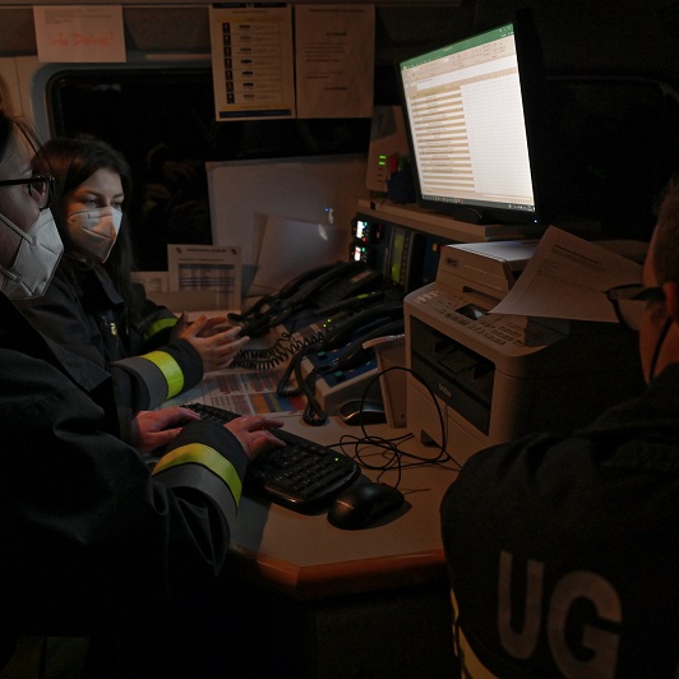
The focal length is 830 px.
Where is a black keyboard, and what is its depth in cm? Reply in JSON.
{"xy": [292, 469], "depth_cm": 132.6}
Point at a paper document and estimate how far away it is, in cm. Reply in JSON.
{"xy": [568, 280], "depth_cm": 120.4}
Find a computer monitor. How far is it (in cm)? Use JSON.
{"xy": [477, 125], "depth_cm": 155.2}
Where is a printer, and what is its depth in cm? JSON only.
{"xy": [503, 358], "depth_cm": 120.4}
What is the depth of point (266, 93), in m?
2.123
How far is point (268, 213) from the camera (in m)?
2.322
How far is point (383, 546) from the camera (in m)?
1.164
